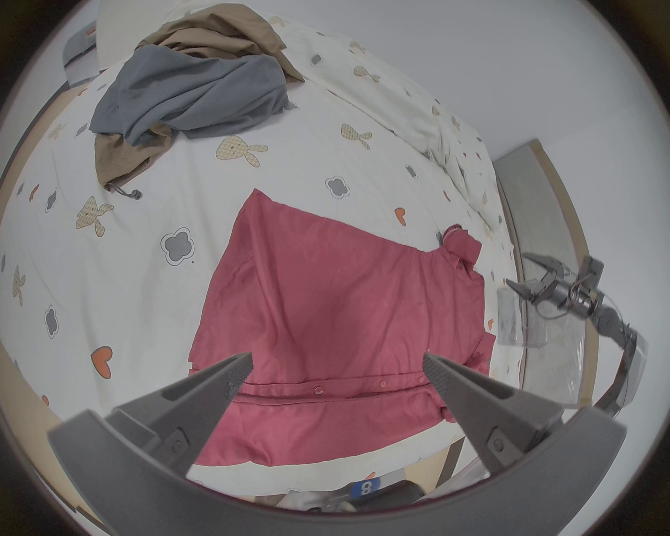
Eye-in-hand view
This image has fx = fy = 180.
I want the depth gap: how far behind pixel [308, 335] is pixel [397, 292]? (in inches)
Taking pixel [308, 335] as the reference, pixel [397, 292] is farther away by 3.2 inches.

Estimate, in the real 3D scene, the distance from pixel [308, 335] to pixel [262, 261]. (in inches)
The actual distance between pixel [308, 335] and pixel [262, 261] is close to 4.3 inches.

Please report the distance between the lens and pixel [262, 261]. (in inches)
Seen from the camera, pixel [262, 261] lies at a depth of 8.0 inches.

